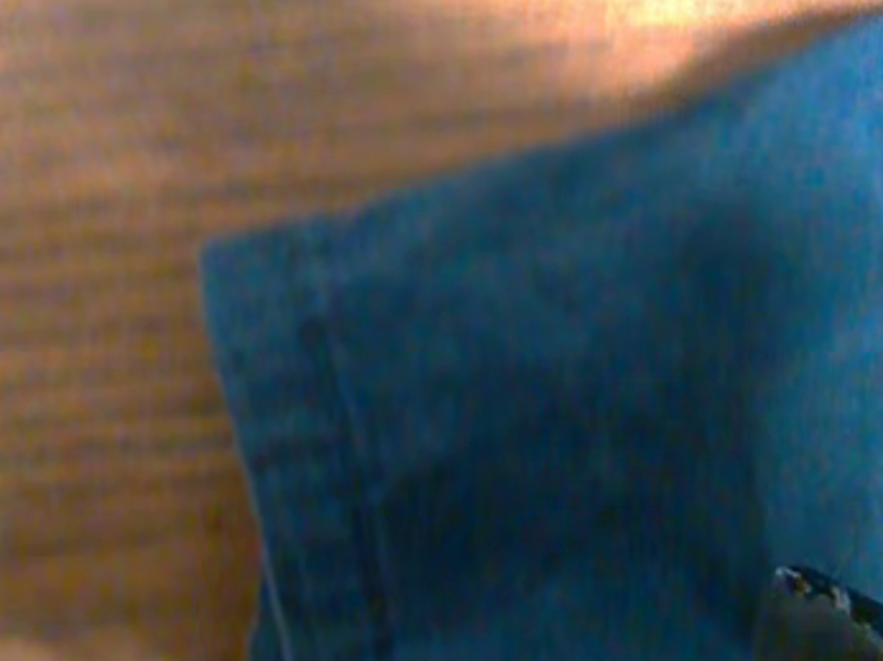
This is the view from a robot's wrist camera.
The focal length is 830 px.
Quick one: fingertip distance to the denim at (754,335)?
approx. 6.2 cm
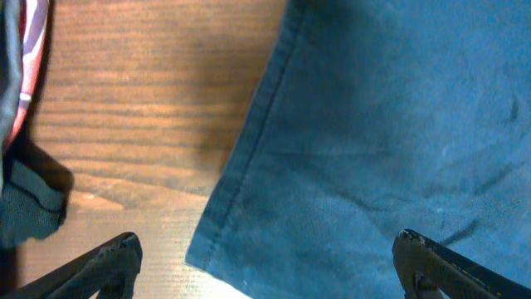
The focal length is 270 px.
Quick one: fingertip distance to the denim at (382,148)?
approx. 11.8 cm
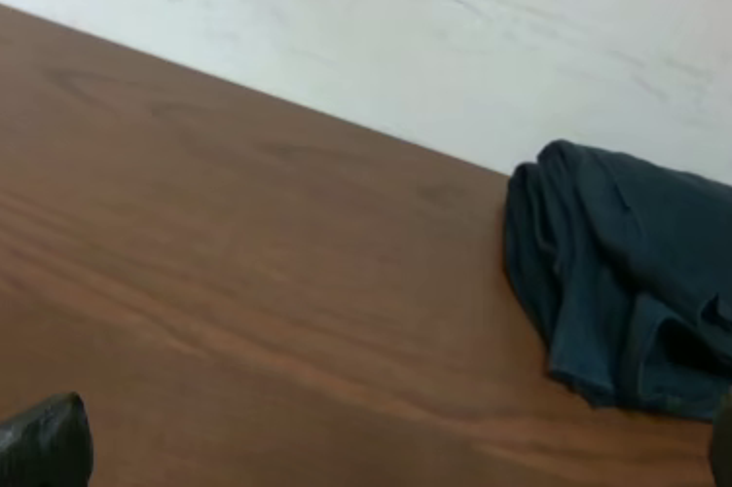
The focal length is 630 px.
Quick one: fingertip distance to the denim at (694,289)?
approx. 36.6 cm
